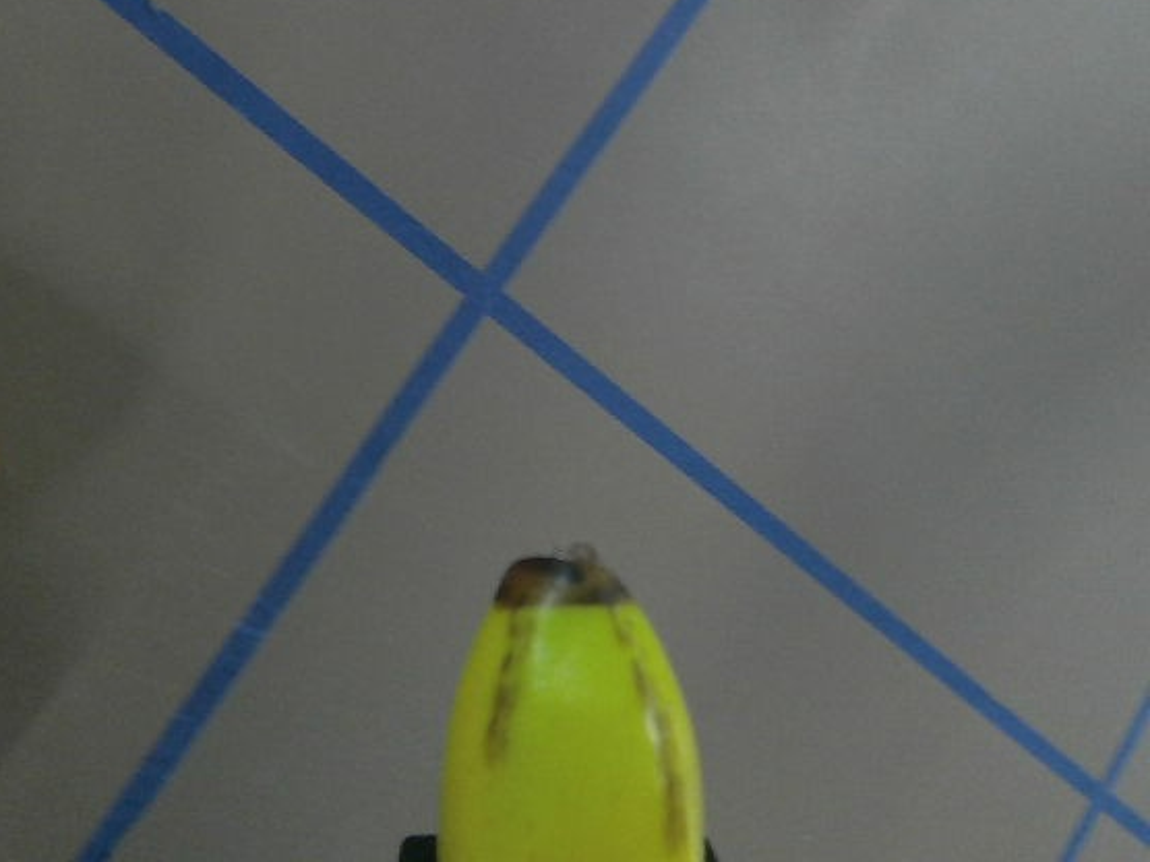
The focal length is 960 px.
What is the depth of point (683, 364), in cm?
36.5
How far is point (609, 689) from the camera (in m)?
0.14
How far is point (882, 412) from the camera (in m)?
0.40
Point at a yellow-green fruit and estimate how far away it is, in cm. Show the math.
Pixel: (573, 759)
Edges: (456, 704), (683, 704)
Size in the image = 683 − 456 = 227 px
True size ≈ 3.4 cm
Depth = focal length × true size / size in the image = 960 × 3.4 / 227 = 14.4 cm
